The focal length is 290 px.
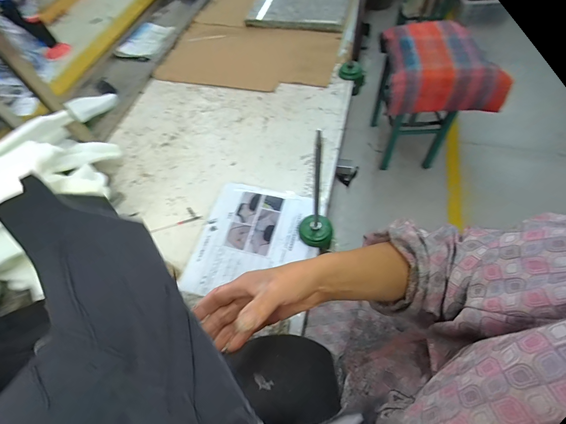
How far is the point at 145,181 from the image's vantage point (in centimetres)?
60.8

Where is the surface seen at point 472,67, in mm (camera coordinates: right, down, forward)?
(683, -521, 1051)

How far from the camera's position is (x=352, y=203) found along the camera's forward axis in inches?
53.29

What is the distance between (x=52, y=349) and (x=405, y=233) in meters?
0.332

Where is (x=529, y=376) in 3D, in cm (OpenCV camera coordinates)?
(15.3, 10.2, 18.2)

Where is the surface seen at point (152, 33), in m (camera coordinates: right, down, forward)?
(-0.401, -0.550, 0.900)

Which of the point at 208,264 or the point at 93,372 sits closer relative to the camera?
the point at 93,372

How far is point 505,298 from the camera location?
248 mm

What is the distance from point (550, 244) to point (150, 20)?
1168 millimetres

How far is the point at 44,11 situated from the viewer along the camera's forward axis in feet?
2.961

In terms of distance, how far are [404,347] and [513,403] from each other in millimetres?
263

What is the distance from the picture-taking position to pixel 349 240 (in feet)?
4.318

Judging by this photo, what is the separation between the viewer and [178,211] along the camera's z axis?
0.563 m

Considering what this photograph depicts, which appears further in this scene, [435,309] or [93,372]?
[435,309]

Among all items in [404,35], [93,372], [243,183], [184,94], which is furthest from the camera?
[404,35]

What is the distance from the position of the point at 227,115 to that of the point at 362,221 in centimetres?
87.1

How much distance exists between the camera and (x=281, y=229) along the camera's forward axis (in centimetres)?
53.1

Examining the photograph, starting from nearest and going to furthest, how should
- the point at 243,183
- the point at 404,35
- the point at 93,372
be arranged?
the point at 93,372 < the point at 243,183 < the point at 404,35

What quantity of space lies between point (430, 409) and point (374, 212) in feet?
3.967

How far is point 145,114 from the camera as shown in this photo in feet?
2.363

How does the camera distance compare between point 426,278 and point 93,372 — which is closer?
point 93,372

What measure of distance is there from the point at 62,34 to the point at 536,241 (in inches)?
45.18

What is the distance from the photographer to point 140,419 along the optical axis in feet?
0.594
